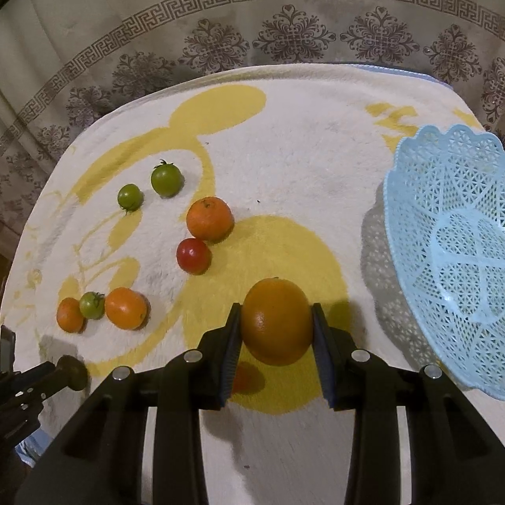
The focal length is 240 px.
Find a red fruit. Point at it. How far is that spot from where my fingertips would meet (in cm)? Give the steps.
Where the fingertips would meet: pixel (276, 317), depth ≈ 12.9 cm
Red fruit: pixel (192, 252), depth ≈ 18.7 cm
Forward = object depth - fingertip depth = 18.7 - 12.9 = 5.8 cm
Right of the fingertips ≈ -6.6 cm
Down from the fingertips ≈ -3.5 cm
Straight-line distance = √(forward² + right² + down²) = √(5.8² + (-6.6)² + (-3.5)²) = 9.5 cm
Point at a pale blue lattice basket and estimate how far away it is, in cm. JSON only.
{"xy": [471, 268], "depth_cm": 15.1}
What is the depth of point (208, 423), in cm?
14.8
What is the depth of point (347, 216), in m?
0.194
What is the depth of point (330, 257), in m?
0.184
